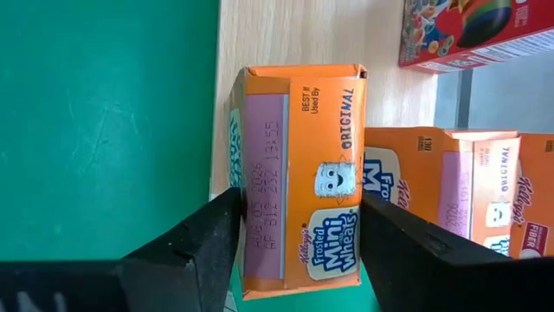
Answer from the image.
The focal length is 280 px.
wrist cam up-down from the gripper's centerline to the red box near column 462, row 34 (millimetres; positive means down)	-65
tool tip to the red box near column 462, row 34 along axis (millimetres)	103
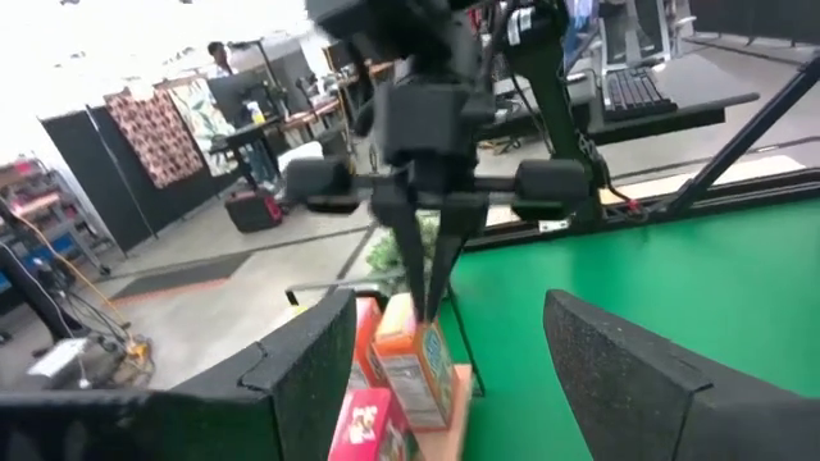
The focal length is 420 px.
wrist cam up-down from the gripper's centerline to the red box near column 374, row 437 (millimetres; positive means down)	171
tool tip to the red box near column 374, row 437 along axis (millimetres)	121
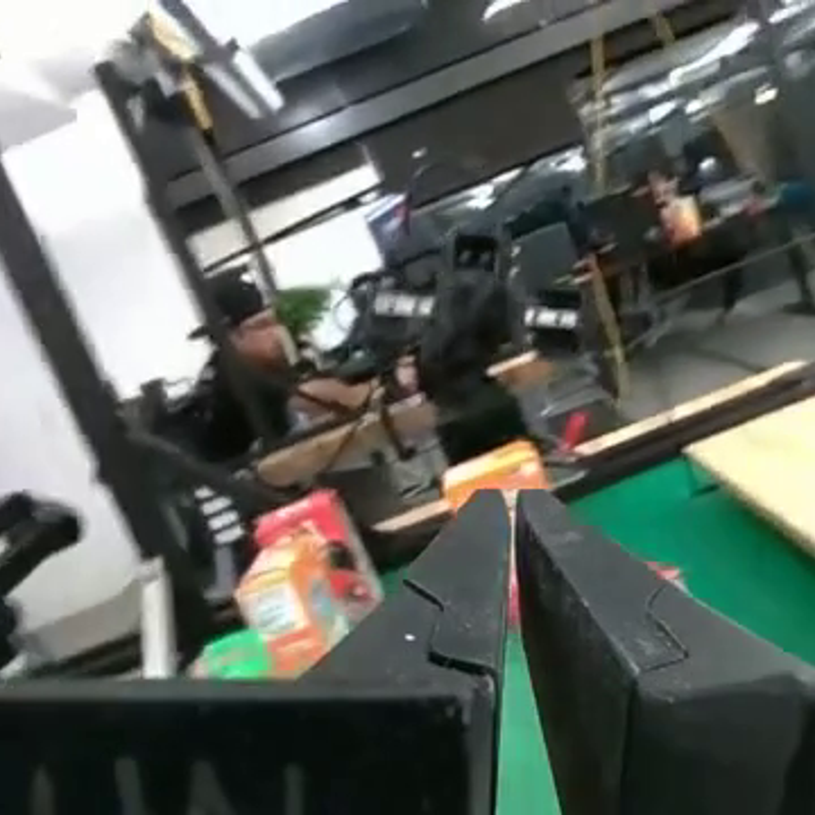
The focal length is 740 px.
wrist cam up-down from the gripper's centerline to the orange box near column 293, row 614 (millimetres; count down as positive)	249
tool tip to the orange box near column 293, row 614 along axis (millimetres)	316
